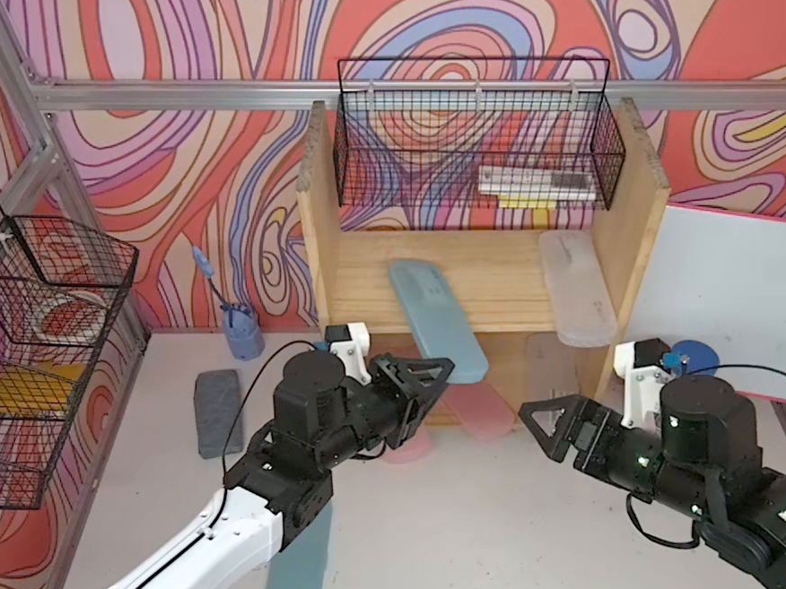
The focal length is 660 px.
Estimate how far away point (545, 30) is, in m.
0.88
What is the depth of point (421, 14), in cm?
86.3
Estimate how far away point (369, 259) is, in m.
0.94
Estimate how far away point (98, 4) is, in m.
0.84
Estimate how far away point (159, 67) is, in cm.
90.3
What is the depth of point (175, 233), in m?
1.10
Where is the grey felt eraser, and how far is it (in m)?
(217, 391), 1.105 m
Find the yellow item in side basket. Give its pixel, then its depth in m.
(45, 388), 0.726 m
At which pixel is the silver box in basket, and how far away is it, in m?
(514, 185), 0.833 m
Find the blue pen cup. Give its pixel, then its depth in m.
(244, 324), 1.127 m
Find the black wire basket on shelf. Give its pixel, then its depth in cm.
(478, 131), 98.2 cm
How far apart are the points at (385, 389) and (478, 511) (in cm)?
38.4
